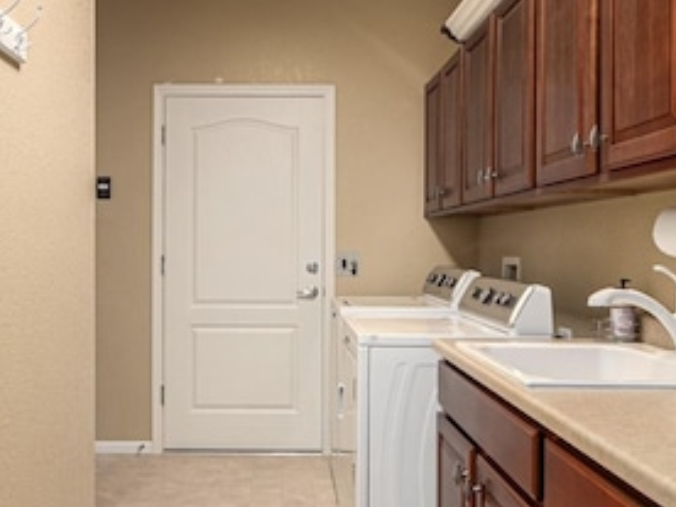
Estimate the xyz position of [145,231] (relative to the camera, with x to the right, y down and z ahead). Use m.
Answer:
(-1.12, -0.13, 4.41)

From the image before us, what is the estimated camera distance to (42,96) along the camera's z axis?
86.6 inches

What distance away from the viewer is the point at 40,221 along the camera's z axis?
216 centimetres

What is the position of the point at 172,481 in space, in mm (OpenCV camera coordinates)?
(-848, 1156, 3896)

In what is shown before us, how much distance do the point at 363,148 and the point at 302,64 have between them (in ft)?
1.95

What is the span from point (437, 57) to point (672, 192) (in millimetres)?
2483

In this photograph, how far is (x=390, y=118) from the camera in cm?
451

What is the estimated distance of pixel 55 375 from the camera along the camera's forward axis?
2292mm

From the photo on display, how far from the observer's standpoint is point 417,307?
3.72 metres

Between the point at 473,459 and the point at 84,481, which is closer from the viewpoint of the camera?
the point at 473,459

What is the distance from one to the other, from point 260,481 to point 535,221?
1.86 m

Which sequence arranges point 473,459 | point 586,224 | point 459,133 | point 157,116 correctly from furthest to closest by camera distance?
point 157,116
point 459,133
point 586,224
point 473,459

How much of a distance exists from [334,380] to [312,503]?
59 centimetres

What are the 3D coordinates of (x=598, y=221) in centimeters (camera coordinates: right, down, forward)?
(90, -11, 280)

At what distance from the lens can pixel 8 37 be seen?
6.08 feet

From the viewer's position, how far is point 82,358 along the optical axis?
8.57ft

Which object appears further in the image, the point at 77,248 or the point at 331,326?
the point at 331,326

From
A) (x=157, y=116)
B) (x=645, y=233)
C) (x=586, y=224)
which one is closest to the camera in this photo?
(x=645, y=233)

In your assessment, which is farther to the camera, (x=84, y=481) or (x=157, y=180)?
(x=157, y=180)

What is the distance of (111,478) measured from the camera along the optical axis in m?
3.91

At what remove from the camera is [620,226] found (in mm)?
2610

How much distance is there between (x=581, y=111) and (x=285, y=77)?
264cm

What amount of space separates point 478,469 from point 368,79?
2.96 m
